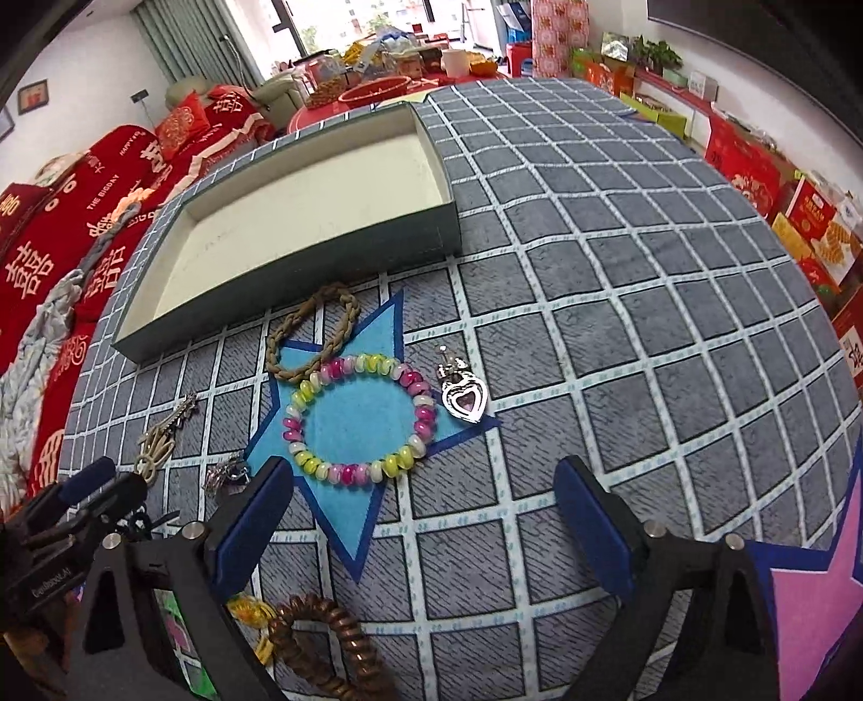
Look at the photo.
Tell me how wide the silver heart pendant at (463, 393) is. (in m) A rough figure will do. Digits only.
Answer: 0.02
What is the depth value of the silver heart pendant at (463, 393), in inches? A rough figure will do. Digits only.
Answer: 5
